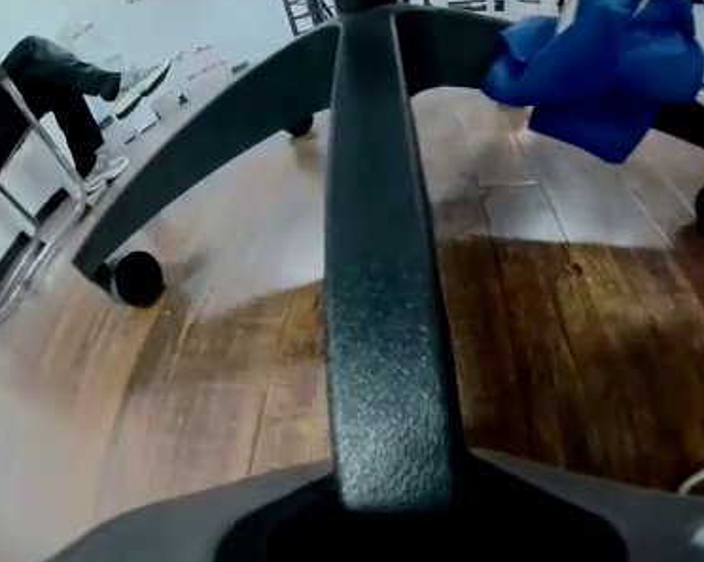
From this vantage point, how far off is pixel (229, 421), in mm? The depth is 177 millimetres.
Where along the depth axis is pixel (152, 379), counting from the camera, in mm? About 225 millimetres from the camera.
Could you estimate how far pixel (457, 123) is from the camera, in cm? Somewhere near 36.0 centimetres.
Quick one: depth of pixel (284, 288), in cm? The depth is 24.0 centimetres.
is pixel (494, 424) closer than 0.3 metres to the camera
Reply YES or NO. YES
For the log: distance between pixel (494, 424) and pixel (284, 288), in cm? Roughly 18.6 centimetres.
